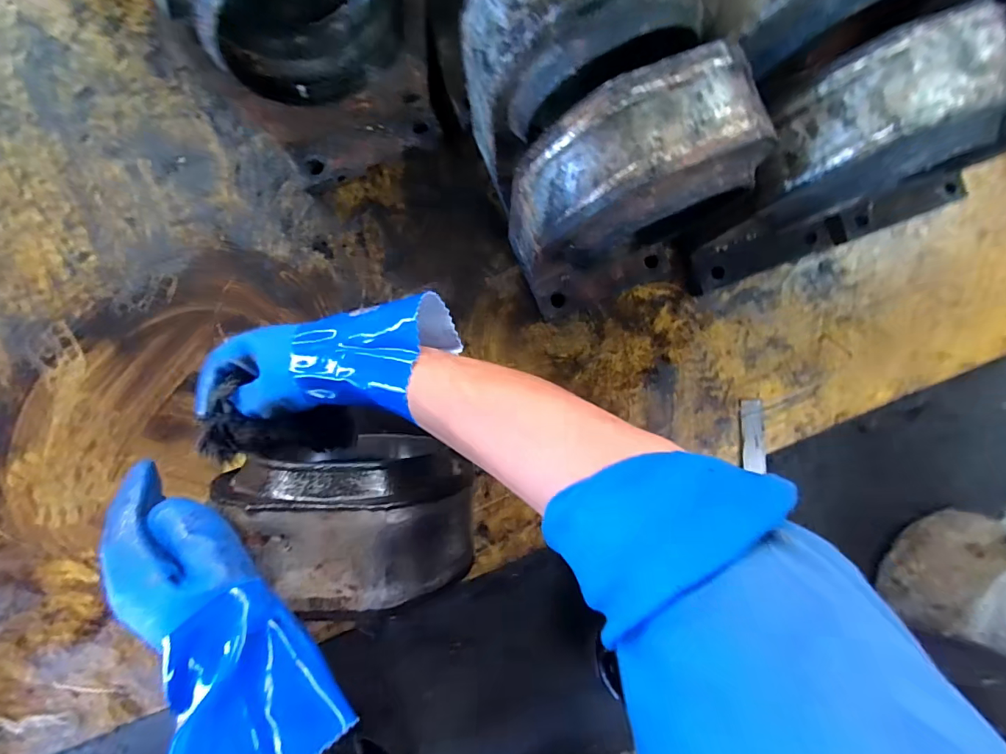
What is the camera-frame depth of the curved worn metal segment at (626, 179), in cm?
48.2
